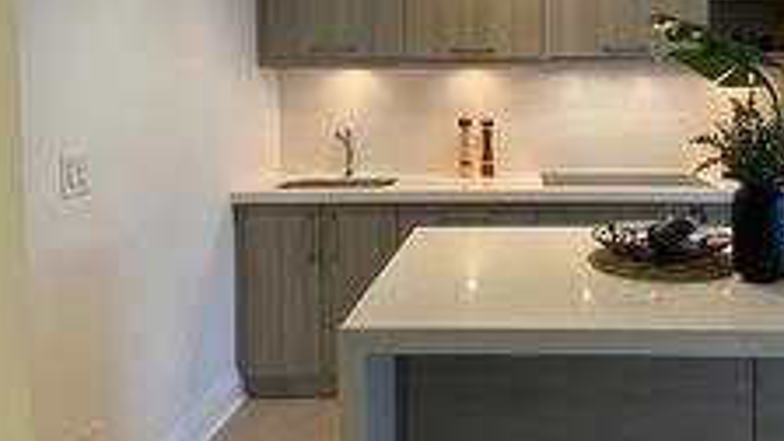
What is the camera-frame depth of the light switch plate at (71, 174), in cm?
232.0
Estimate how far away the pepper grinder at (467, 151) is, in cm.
421.5
